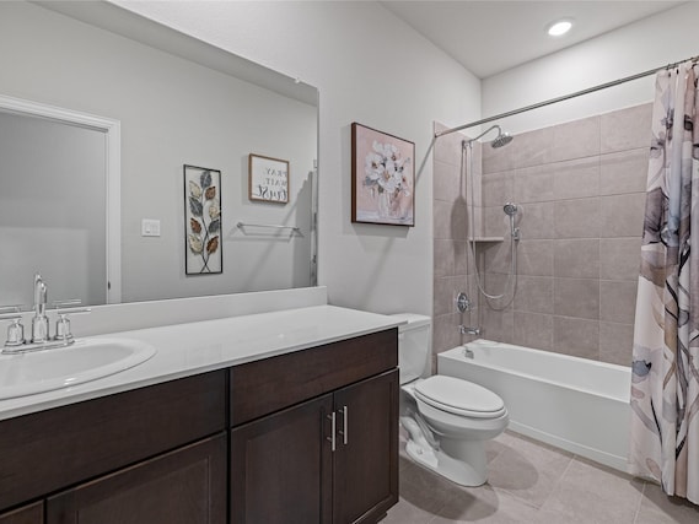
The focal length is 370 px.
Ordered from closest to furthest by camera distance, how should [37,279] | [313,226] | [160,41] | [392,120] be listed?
1. [37,279]
2. [160,41]
3. [313,226]
4. [392,120]

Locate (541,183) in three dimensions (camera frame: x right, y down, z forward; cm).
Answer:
(142, -58, 276)

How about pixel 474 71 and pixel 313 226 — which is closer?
pixel 313 226

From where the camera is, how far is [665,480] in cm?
175

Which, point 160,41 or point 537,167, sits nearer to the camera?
point 160,41

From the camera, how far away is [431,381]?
82.4 inches

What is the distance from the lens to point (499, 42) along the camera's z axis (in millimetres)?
2575

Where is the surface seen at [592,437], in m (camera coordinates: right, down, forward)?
(1.35, 0.97, 2.06)

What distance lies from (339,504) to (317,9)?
7.27 feet

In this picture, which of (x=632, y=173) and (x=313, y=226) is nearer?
(x=313, y=226)

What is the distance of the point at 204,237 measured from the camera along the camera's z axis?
1.47 metres

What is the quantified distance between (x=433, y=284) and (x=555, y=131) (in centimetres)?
143

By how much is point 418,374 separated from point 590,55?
2464mm

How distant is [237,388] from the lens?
1.01 metres

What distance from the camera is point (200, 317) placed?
1.45 meters

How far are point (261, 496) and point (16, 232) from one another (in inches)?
41.6

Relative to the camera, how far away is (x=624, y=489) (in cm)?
182

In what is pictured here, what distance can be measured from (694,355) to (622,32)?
2065 mm

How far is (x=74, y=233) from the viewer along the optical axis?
3.89ft

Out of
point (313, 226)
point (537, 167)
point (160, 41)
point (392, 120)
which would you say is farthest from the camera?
point (537, 167)

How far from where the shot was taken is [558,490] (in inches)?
70.9

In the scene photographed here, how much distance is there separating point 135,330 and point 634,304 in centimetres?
278

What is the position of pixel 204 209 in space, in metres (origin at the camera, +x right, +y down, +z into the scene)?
(-0.58, -0.21, 1.47)
